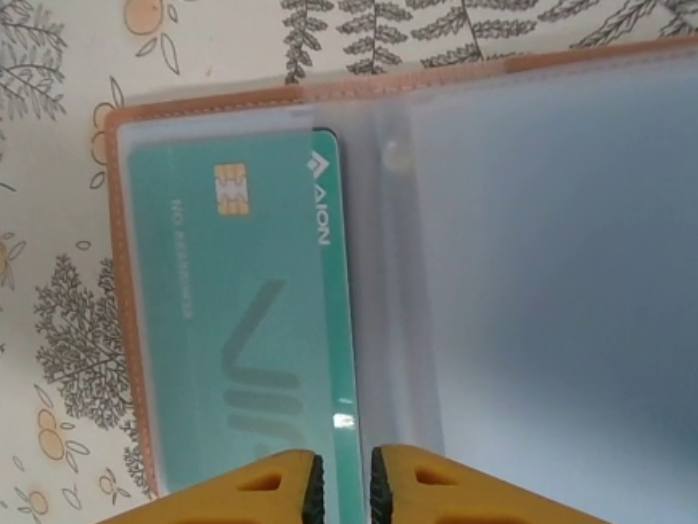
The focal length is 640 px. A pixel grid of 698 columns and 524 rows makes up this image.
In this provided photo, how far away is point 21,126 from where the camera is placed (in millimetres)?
181

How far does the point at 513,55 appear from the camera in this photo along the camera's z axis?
0.380 feet

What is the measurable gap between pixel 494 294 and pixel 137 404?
108 millimetres

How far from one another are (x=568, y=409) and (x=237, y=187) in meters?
0.080

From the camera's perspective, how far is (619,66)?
4.22 inches

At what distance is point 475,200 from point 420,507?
0.063 m

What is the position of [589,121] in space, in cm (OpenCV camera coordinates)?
(4.2, -2.5, 11.0)

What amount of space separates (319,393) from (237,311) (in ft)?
0.084

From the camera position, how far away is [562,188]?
0.113m

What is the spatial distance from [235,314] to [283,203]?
0.095 feet

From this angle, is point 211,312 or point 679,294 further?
point 211,312

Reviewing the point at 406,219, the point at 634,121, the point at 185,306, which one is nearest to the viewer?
the point at 634,121

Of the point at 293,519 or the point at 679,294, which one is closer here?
the point at 293,519

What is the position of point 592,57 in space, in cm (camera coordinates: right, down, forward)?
(4.2, -3.6, 10.9)

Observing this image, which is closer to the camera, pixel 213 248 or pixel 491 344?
pixel 491 344

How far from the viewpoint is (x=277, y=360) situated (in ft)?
0.461

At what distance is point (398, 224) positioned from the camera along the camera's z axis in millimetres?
128

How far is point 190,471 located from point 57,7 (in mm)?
127

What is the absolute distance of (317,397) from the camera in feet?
0.455

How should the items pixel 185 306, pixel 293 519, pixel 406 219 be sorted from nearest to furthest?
pixel 293 519 → pixel 406 219 → pixel 185 306

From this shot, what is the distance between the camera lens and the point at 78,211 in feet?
0.576

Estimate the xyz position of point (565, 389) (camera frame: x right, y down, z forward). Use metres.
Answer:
(0.040, 0.024, 0.117)

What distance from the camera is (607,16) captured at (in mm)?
108
